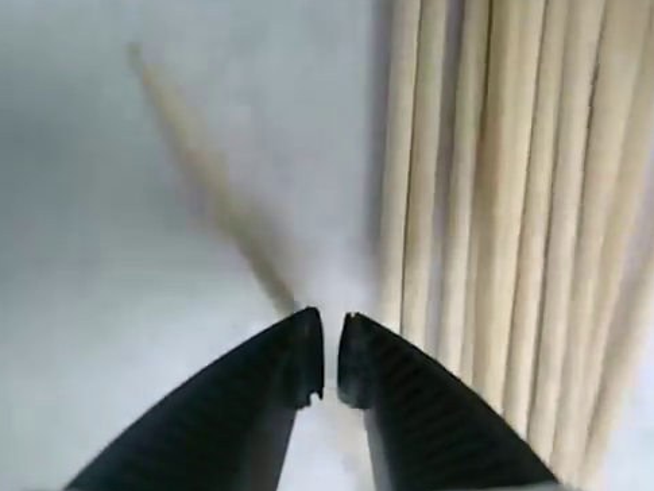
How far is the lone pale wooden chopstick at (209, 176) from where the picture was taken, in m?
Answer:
About 0.134 m.
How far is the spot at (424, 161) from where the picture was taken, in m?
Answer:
About 0.137 m.
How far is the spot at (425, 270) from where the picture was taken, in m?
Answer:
About 0.143 m.
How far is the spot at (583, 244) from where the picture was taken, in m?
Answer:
About 0.143 m.
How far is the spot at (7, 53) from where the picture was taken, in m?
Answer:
About 0.125 m.
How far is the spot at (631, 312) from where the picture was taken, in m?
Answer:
About 0.148 m.
